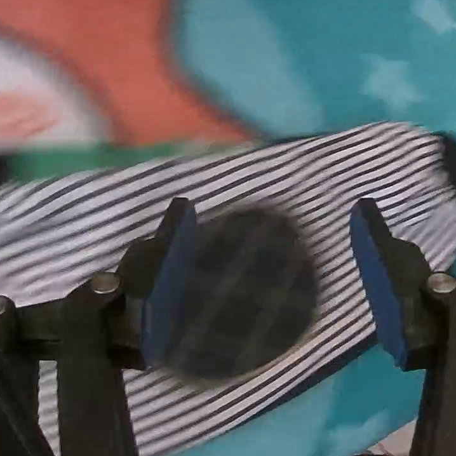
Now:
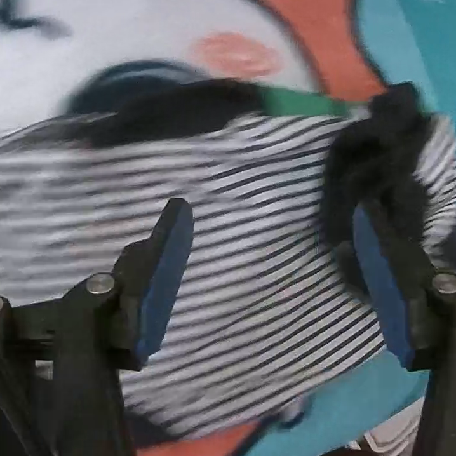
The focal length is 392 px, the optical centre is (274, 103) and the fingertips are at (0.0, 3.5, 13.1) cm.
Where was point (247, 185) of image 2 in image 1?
[22, 258]
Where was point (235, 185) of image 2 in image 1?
[5, 261]
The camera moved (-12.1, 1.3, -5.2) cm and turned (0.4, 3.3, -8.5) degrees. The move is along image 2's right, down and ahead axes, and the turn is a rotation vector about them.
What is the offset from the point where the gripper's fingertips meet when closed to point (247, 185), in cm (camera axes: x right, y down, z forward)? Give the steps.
Same point in image 1: (22, 258)
Lens distortion: too large to triangulate
Depth by eye ≈ 17.3 cm
Right of the camera = (x - centre x) * depth / focal length = (247 - 274) * 17.3 / 392 = -1.2 cm
Down from the camera = (y - centre y) * depth / focal length = (185 - 103) * 17.3 / 392 = 3.6 cm
Offset = (right, down, depth) - fingertips = (-1.2, 3.6, 17.3) - (0.0, 3.5, 13.1) = (-1.2, 0.1, 4.2) cm
If I closed now, would that point be between the fingertips? no
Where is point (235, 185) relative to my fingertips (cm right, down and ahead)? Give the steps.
Same point in image 1: (5, 261)
Lens distortion: too large to triangulate
Depth by eye ≈ 17.0 cm
Right of the camera = (x - centre x) * depth / focal length = (235 - 274) * 17.0 / 392 = -1.7 cm
Down from the camera = (y - centre y) * depth / focal length = (185 - 103) * 17.0 / 392 = 3.6 cm
Offset = (right, down, depth) - fingertips = (-1.7, 3.6, 17.0) - (0.0, 3.5, 13.1) = (-1.7, 0.1, 3.9) cm
If I closed now, would that point be between the fingertips? no
